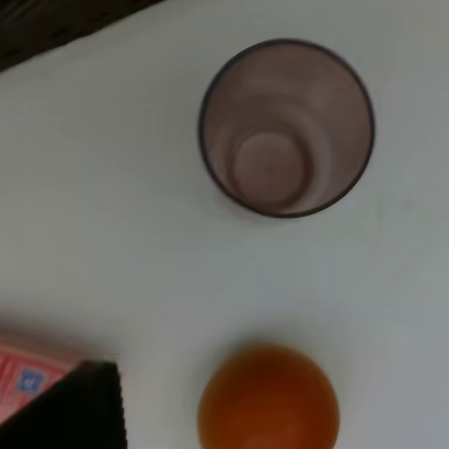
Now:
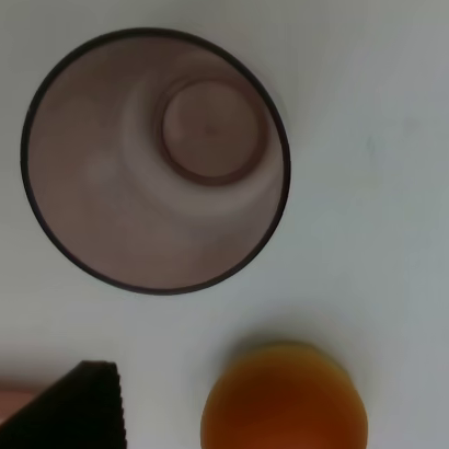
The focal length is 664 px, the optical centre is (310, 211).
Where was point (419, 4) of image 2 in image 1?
[429, 102]
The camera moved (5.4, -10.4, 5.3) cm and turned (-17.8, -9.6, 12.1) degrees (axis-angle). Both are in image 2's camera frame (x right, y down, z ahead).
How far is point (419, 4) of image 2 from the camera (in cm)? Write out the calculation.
Match in image 1: (429, 102)
Lens distortion: small
Without the rotation = (429, 102) rotated by (17.8, 9.6, -12.1) degrees = (516, -180)
Parallax in y = -180 − 4 = -184 px
Pixels from centre = -180 − 211 = -391 px
Depth = (focal length × move down − pixels from centre × move ahead) / parallax = (664 × (-10.4) − (-391) × 5.3) / (-184) = (-6905.6 − (-2072.3)) / (-184) = -4833.3 / (-184) = 26.3 cm
